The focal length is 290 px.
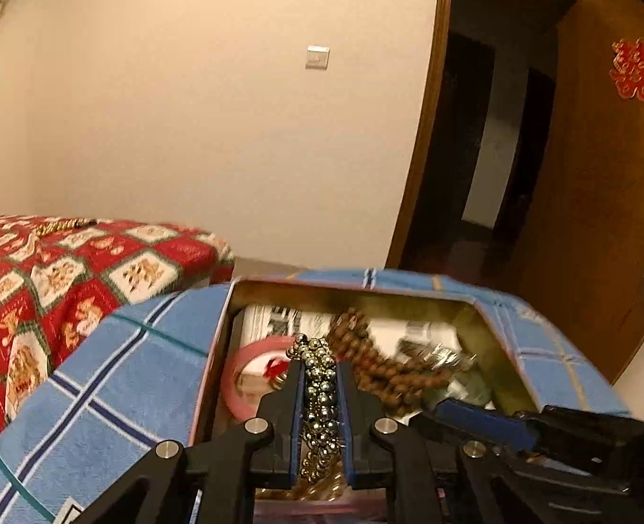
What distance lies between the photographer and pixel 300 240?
52.01 inches

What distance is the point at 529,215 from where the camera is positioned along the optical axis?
1346 millimetres

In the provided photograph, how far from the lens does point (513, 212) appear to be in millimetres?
2691

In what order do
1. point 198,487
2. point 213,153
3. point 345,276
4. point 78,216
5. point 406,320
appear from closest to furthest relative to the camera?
point 198,487 < point 406,320 < point 345,276 < point 213,153 < point 78,216

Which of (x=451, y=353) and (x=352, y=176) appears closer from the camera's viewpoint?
(x=451, y=353)

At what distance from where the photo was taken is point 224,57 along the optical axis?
37.53 inches

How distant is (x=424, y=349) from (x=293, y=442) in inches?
5.28

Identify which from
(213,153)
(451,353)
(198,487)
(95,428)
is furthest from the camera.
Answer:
(213,153)

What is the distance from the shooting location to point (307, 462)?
9.4 centimetres

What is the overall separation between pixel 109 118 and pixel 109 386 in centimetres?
152.8

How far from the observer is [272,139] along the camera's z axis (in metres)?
1.121

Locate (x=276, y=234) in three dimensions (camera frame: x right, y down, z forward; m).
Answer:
(-0.205, -0.125, 1.310)

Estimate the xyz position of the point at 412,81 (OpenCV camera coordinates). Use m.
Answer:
(0.364, -0.741, 0.976)

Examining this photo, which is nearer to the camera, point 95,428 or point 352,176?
point 95,428

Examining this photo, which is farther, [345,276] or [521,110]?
[521,110]

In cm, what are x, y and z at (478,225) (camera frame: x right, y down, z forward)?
(170.6, -43.9, 285.1)

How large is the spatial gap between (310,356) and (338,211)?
1161 millimetres

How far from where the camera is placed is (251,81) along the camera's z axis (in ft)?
3.312

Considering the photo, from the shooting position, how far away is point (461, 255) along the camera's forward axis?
8.201 ft

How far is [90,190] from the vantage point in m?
1.203

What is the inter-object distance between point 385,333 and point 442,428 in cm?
12.7

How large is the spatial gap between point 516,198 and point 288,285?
331.2 centimetres

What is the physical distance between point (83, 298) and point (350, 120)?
1.103 m
